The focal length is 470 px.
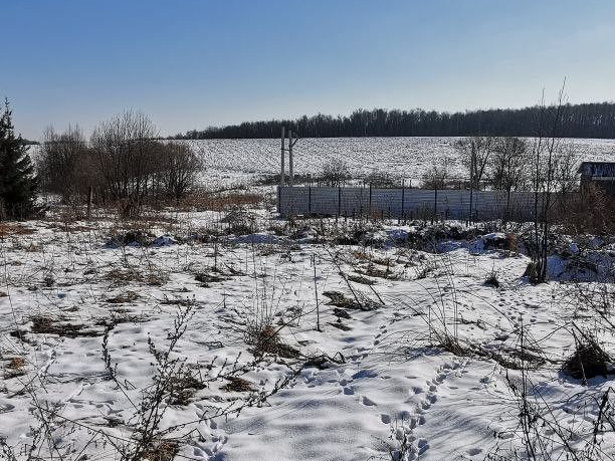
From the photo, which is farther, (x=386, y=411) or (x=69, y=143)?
(x=69, y=143)

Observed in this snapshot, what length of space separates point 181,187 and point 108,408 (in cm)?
3253

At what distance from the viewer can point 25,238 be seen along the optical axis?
12446mm

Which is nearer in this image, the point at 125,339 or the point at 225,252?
the point at 125,339

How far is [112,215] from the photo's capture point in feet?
59.6

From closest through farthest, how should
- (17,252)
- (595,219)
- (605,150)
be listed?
(17,252)
(595,219)
(605,150)

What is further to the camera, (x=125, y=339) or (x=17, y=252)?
(x=17, y=252)

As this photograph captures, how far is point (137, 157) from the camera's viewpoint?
24.1 metres

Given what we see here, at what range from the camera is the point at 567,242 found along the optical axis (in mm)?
11510

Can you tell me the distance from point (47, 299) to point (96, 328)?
1598mm

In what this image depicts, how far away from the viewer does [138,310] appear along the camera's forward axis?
6.00 m

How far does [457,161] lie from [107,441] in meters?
60.9

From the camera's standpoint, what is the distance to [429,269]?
30.3 feet

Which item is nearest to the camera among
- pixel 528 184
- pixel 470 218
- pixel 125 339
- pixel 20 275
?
pixel 125 339

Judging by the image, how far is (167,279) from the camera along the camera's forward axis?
773cm

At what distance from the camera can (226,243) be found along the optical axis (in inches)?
482

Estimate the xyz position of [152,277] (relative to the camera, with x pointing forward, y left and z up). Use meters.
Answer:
(7.71, 2.60, -0.79)

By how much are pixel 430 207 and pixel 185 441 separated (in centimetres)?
2279

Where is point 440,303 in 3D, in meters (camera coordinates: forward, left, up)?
(6.78, -1.90, -1.05)

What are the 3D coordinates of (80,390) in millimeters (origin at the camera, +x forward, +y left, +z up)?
(3747, 1862, -1312)

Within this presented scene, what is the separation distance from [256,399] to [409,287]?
480 centimetres

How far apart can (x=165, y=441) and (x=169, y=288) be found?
4394 millimetres

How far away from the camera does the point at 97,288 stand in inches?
279
